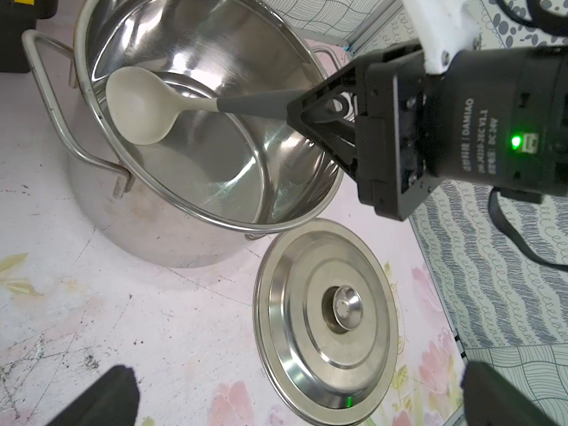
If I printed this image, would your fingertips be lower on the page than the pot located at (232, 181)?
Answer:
Yes.
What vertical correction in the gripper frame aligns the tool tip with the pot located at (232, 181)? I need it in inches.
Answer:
Down 4.7 in.
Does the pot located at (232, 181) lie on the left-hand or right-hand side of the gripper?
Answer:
Left.
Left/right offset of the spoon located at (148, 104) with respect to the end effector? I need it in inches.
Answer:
Left 6.4 in.
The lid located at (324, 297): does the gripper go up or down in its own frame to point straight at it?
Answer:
Down.
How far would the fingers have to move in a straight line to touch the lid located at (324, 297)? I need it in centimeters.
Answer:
40.2 cm.
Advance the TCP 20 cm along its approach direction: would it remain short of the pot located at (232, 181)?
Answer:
Yes.
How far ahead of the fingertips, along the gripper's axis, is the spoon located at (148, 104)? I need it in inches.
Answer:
12.1 in.
